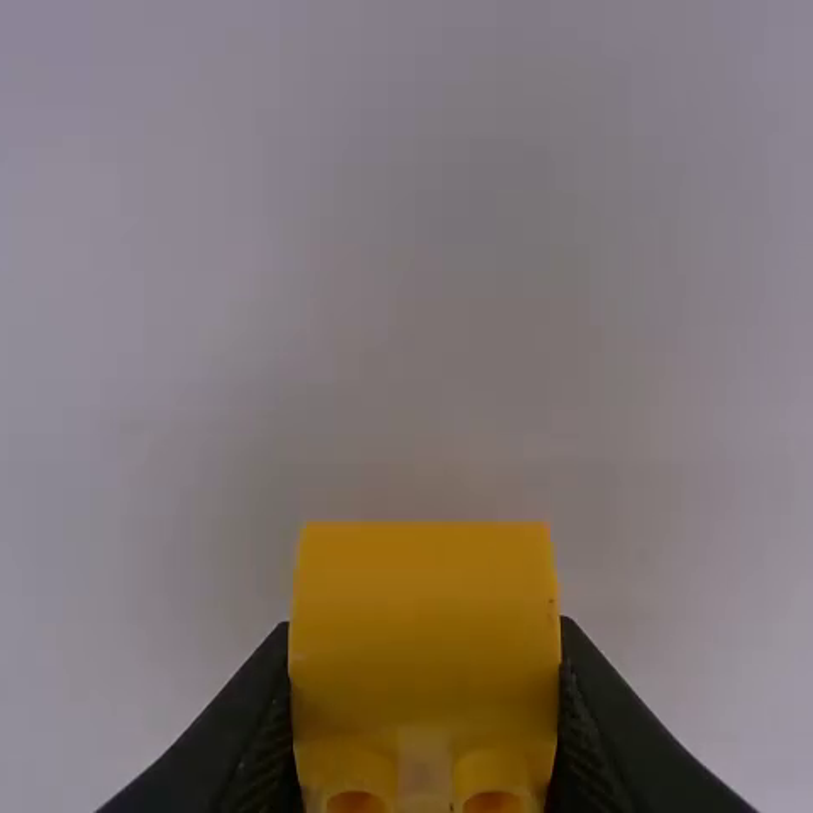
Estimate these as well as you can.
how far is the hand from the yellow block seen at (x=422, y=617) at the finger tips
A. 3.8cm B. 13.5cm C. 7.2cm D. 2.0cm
D.
